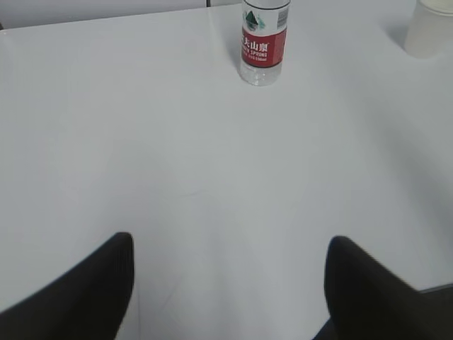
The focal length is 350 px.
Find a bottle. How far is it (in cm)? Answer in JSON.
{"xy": [265, 17], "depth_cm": 44.1}
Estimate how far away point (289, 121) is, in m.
0.472
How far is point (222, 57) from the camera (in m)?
0.571
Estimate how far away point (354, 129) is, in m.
0.460
